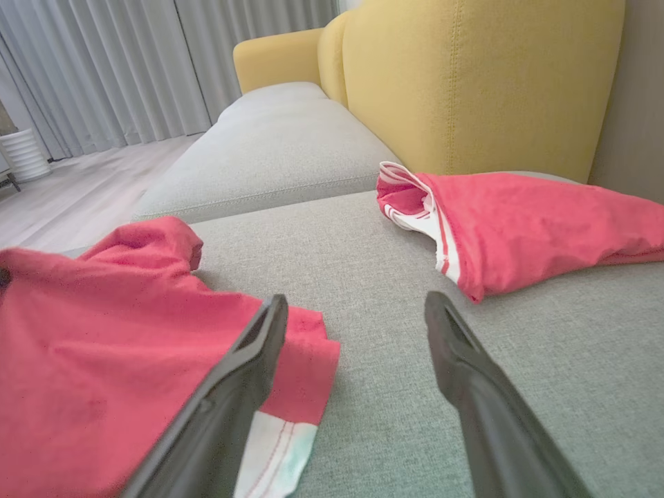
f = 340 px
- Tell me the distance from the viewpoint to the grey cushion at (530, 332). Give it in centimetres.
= 20.1
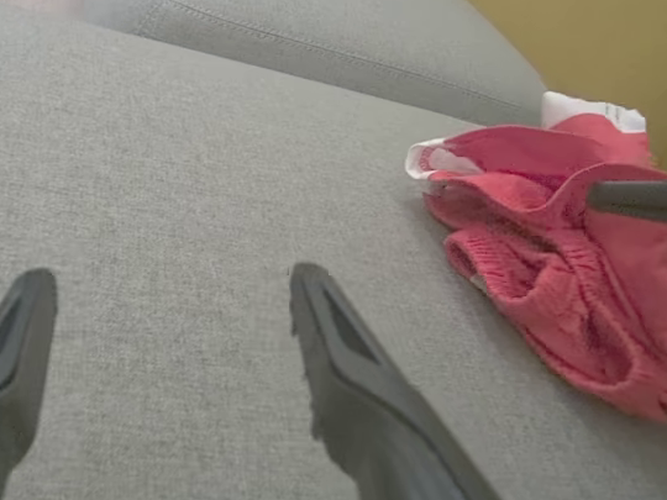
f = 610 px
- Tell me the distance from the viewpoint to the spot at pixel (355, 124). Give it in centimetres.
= 39.3
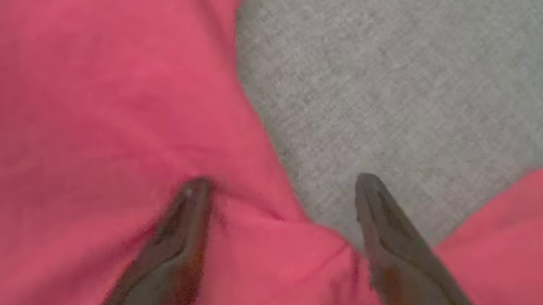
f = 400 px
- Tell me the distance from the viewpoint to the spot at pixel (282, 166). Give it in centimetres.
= 9.9
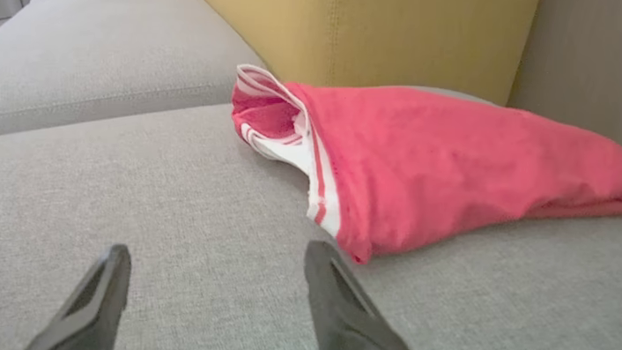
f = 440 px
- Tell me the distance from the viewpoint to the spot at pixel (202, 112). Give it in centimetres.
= 40.6
